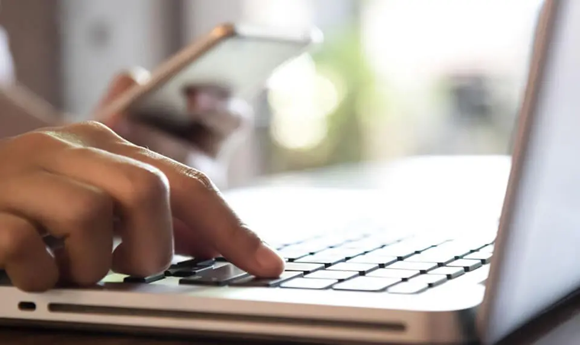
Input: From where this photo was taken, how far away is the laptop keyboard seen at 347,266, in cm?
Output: 40.2
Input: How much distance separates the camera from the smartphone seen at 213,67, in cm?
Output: 66.7
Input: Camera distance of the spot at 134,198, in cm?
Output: 39.1
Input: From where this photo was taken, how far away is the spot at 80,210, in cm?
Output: 38.7
